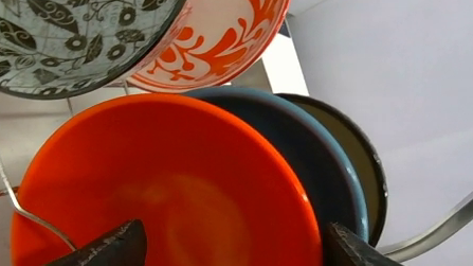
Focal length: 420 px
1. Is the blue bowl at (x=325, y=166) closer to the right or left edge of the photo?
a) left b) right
b)
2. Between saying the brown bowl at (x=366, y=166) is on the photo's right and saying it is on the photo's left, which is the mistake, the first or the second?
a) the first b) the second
b)
